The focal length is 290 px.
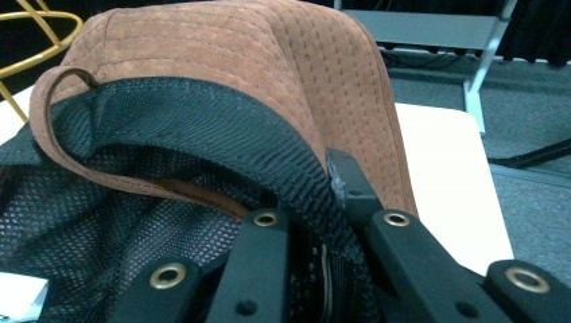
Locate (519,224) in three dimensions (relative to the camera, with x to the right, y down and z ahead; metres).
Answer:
(0.789, 0.212, 0.979)

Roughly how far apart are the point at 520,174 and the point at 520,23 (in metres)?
1.126

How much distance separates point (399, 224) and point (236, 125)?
52 millimetres

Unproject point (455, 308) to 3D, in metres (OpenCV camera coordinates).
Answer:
(0.029, 0.025, 0.049)

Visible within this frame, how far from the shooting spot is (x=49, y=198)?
0.123 metres

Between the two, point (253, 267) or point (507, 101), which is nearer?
point (253, 267)

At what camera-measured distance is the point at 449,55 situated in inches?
74.70

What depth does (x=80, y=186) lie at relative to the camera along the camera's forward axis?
5.04 inches

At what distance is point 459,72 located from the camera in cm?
177.7

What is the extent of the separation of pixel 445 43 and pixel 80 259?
1815 mm

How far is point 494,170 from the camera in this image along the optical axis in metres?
1.157

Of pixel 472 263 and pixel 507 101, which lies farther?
pixel 507 101

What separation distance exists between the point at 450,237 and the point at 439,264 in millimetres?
269

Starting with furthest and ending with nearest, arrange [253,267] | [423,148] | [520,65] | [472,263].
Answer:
[520,65]
[423,148]
[472,263]
[253,267]

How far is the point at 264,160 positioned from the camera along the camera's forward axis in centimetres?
7.8

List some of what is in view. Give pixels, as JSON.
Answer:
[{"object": "black mesh-lined inner band", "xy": [222, 144]}]

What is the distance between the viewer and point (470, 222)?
299mm

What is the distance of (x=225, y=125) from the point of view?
8.5cm
